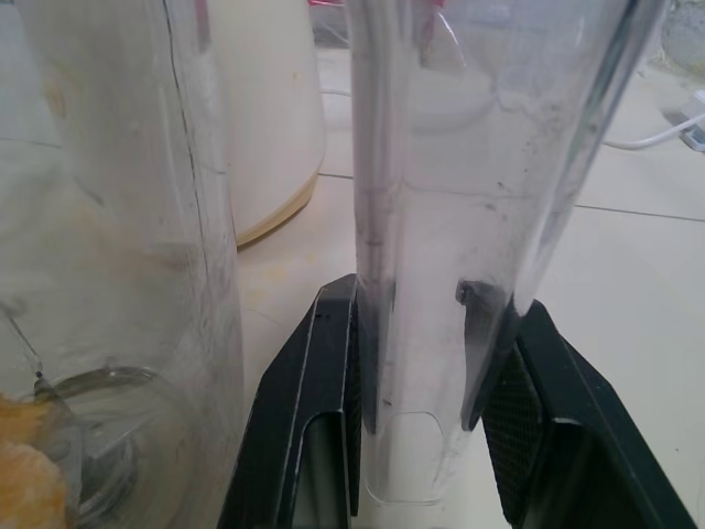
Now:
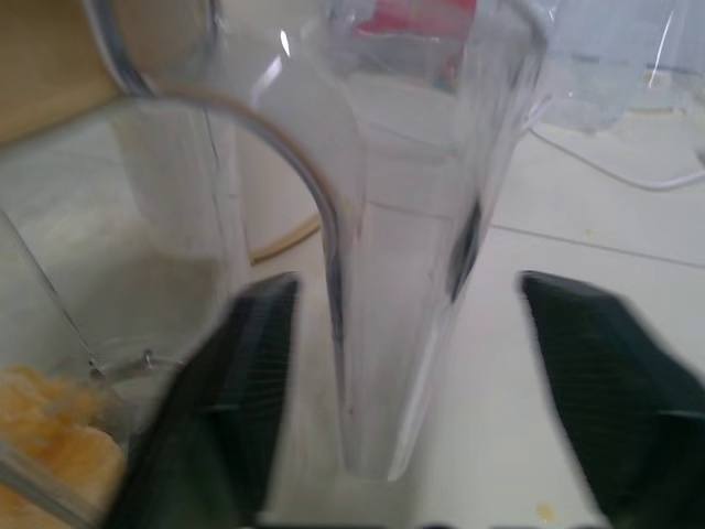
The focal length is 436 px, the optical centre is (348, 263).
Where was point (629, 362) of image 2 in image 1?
on the gripper
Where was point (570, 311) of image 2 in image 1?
on the gripper
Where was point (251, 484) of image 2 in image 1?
on the gripper
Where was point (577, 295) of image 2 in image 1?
on the gripper
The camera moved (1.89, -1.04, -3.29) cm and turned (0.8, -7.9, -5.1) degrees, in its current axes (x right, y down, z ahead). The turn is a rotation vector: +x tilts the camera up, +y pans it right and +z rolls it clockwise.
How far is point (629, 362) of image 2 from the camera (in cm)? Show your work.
Same point in image 1: it moves with the camera, so can't triangulate
Depth by eye ≈ 6.6 cm
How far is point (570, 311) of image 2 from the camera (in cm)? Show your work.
Same point in image 1: it moves with the camera, so can't triangulate
Depth by eye ≈ 8.1 cm
